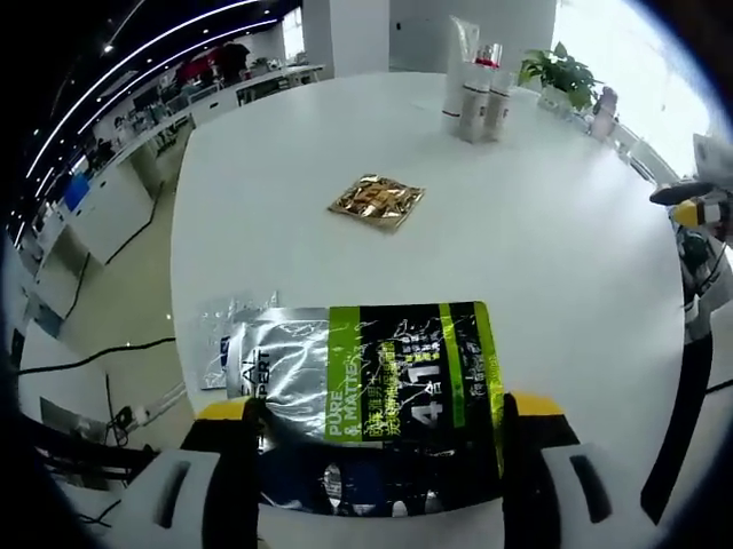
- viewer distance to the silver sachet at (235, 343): 12.6 cm.
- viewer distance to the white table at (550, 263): 16.1 cm.
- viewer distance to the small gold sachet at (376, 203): 19.5 cm.
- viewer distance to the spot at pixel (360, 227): 18.0 cm.
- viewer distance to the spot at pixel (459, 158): 24.4 cm.
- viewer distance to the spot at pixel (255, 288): 15.2 cm.
